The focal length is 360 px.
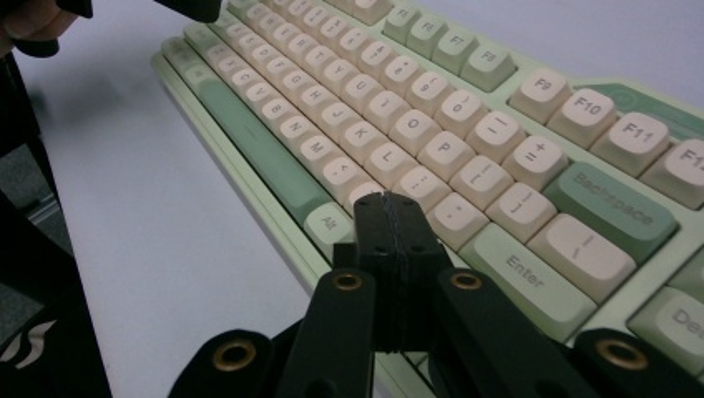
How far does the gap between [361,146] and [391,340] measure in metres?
0.100

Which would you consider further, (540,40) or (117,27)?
(117,27)

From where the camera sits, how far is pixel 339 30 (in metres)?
0.201

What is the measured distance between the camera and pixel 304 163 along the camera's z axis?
0.544ft

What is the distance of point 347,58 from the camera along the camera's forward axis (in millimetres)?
196

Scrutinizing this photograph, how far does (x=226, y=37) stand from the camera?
235 millimetres

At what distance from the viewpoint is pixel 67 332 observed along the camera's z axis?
280 millimetres

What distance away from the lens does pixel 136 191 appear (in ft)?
0.712

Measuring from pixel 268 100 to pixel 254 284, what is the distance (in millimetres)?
96

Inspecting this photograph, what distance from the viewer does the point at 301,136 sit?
17.1cm

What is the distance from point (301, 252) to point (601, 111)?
0.412 feet

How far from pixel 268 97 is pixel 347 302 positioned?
0.156 metres

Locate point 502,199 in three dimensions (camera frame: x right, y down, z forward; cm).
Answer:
(5.5, 0.0, 13.1)

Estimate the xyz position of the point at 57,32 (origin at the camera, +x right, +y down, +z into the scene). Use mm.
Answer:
(-189, -107, 231)

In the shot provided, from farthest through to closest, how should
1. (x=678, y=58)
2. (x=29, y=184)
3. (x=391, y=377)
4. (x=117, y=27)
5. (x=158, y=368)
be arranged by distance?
1. (x=29, y=184)
2. (x=117, y=27)
3. (x=678, y=58)
4. (x=158, y=368)
5. (x=391, y=377)

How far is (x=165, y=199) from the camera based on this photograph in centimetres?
20.8

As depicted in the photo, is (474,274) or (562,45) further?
(562,45)
